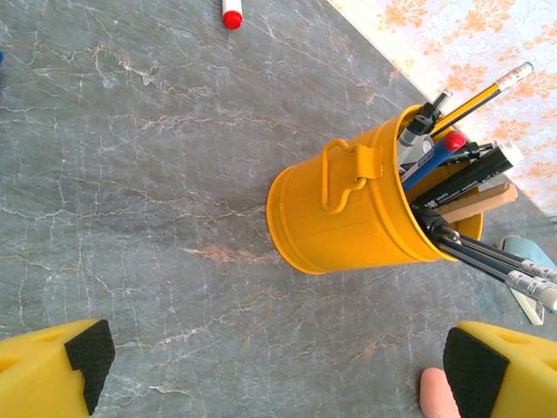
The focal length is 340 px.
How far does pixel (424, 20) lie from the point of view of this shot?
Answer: 41cm
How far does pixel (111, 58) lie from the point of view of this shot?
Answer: 21cm
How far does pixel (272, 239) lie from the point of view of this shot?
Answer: 26cm
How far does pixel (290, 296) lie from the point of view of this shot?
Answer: 26cm
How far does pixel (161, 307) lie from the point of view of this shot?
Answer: 20cm
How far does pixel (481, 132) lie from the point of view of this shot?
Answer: 56cm
